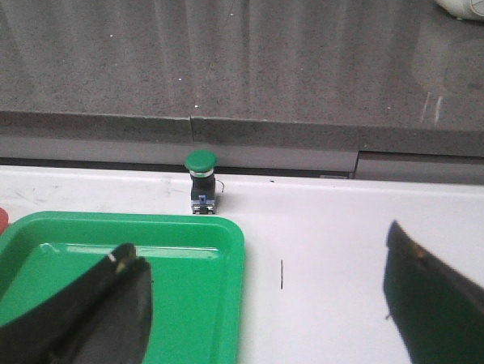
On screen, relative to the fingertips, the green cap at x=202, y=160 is higher.
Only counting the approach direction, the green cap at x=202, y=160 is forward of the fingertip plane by 35.0 cm.
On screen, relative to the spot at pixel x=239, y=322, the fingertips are higher.
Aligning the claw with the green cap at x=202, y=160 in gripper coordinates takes 7.0 cm left and 9.8 cm down.
